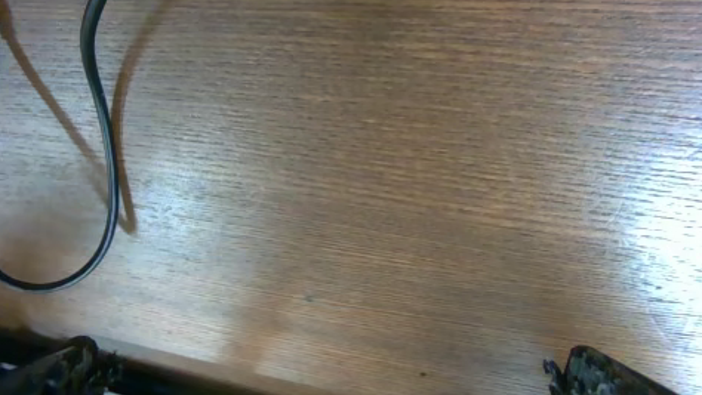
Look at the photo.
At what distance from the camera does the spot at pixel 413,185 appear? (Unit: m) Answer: Somewhere near 0.180 metres.
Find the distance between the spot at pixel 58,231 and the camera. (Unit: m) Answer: About 0.256 metres from the camera.
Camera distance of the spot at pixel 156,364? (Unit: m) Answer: Somewhere near 0.296 metres.
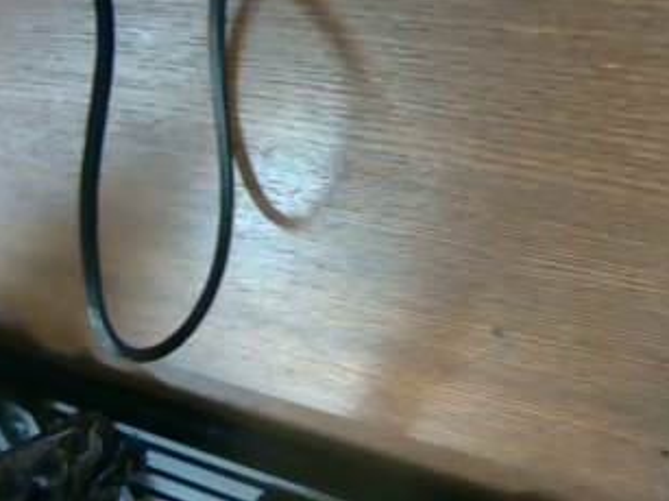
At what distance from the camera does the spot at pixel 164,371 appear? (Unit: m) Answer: Somewhere near 0.341 metres.
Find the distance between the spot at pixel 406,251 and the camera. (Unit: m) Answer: About 0.222 metres from the camera.
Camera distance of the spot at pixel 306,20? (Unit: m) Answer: Somewhere near 0.193 metres.
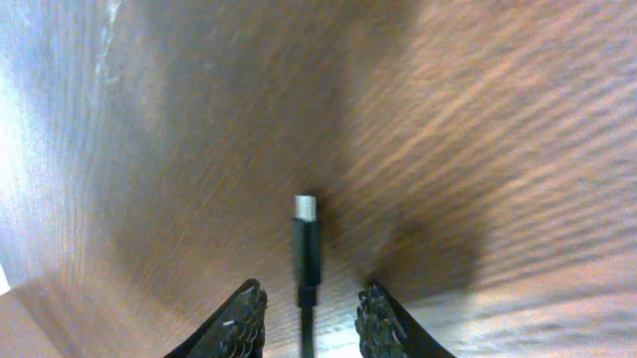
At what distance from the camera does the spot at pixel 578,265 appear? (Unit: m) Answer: Somewhere near 0.064 metres.
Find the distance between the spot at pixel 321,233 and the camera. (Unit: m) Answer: About 0.101 metres from the camera.
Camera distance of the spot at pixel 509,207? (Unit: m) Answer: Somewhere near 0.067 metres.
